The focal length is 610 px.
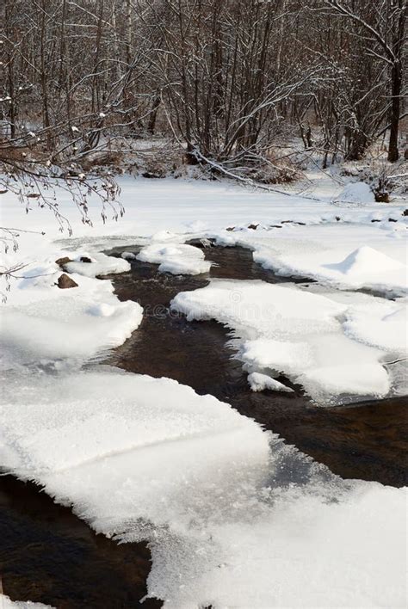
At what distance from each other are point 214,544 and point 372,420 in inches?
65.0

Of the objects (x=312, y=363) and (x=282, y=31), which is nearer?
(x=312, y=363)

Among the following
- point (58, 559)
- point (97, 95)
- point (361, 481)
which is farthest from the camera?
point (97, 95)

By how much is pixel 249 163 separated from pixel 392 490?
39.3 ft

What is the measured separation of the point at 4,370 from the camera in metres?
4.74

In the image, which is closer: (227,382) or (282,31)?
(227,382)

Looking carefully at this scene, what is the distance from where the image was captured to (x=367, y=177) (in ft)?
42.6

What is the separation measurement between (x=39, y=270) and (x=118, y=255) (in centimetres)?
162

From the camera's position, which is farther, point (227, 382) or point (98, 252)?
point (98, 252)

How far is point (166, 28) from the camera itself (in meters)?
14.0

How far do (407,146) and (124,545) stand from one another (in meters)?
17.4

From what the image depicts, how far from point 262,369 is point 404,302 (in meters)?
2.22

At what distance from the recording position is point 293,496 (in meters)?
3.35

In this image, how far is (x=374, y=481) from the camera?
11.4 ft

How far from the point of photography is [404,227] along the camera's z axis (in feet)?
31.4

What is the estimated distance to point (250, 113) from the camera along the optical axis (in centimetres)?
1383

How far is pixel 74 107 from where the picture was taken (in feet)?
52.6

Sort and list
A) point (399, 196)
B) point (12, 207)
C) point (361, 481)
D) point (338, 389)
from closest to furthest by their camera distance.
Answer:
point (361, 481), point (338, 389), point (12, 207), point (399, 196)

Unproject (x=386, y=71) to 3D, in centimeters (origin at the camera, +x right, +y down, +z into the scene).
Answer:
(519, -663, 1750)

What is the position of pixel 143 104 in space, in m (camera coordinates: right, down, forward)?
(-1.75, -5.77, 17.72)

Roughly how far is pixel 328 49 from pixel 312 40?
216cm

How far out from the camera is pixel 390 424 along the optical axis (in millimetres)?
4094

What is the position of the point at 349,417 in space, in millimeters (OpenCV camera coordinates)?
(983, 767, 4164)
